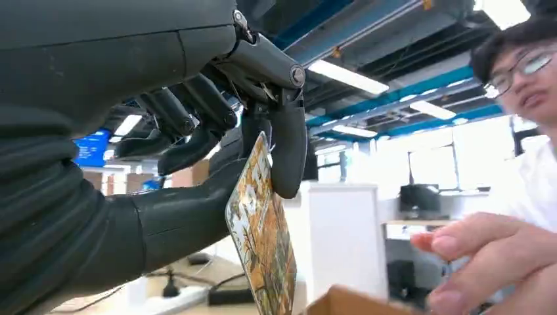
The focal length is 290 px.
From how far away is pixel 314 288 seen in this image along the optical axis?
467 mm

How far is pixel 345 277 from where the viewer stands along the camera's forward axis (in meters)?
0.503
